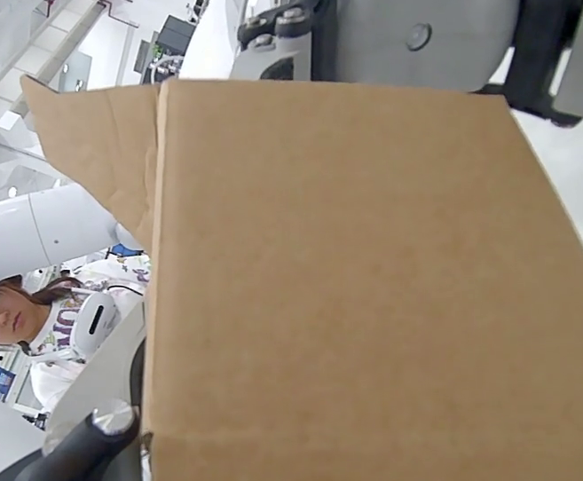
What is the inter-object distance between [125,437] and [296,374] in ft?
0.117

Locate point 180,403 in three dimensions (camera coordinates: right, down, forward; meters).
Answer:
(-0.015, 0.022, 0.054)

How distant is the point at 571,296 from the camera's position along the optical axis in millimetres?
83

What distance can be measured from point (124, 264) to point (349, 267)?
1.004 metres

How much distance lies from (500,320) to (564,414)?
0.016m

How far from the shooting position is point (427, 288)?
0.255 feet

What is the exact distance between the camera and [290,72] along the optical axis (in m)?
0.136

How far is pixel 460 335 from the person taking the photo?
0.073 m

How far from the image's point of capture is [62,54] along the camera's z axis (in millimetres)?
5692

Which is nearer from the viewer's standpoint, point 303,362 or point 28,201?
point 303,362

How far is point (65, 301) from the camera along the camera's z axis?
90.5 centimetres

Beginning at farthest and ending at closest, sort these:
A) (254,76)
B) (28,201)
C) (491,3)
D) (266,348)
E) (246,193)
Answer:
1. (28,201)
2. (491,3)
3. (254,76)
4. (246,193)
5. (266,348)

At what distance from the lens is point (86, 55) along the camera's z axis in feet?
19.085

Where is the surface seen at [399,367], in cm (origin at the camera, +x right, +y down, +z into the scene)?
(1.6, 1.9, 6.7)

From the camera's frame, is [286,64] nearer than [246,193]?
No

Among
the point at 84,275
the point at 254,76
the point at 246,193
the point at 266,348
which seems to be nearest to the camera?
the point at 266,348

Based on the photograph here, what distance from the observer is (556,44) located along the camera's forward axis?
0.485 feet

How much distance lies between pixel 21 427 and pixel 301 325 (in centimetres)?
44.3

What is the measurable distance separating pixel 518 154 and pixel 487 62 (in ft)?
0.231

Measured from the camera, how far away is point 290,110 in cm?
10.1

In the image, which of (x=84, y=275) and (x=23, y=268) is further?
(x=84, y=275)

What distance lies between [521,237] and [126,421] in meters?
0.082

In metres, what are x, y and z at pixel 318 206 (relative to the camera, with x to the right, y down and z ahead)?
(0.005, -0.007, 0.085)
